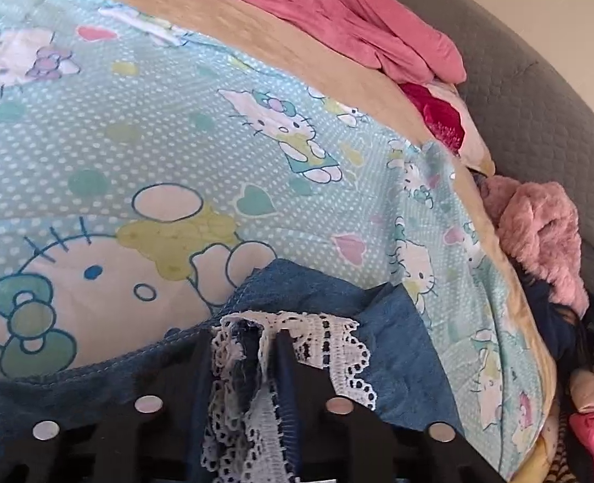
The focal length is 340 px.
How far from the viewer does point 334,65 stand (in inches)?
23.14

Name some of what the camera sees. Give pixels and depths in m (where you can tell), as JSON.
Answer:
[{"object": "bed", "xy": [34, 173], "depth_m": 0.116}, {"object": "grey quilted cushion", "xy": [544, 107]}]

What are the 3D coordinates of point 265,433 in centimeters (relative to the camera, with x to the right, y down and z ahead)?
(-0.8, 6.0, 9.5)

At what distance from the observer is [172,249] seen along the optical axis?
14.5 cm

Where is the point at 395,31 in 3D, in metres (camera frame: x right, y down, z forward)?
(0.317, -0.620, 0.842)

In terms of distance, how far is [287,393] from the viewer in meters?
0.082

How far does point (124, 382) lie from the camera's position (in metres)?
0.095

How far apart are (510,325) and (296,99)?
432mm

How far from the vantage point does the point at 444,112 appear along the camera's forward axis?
0.913m

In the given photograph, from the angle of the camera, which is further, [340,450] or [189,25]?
[189,25]

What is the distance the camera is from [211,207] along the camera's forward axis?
17.4 cm

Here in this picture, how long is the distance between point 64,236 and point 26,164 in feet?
0.148

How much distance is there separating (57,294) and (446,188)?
18.75 inches

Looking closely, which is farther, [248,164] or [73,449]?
[248,164]

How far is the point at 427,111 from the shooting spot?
3.003 ft

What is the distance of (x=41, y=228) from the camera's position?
0.108m

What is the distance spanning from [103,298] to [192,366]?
51mm

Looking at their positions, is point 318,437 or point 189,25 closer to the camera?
point 318,437
